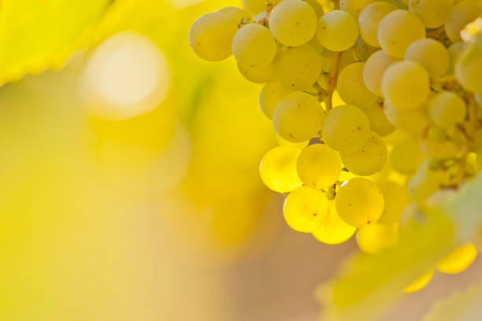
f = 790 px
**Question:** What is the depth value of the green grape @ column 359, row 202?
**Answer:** Approximately 220 mm.

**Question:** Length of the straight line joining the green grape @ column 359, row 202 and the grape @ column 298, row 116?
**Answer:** Approximately 29 mm.

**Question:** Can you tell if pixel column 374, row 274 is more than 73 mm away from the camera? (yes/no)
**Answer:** Yes.

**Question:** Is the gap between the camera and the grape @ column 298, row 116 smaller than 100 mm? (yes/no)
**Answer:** No.

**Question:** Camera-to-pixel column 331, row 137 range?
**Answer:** Approximately 219 mm.

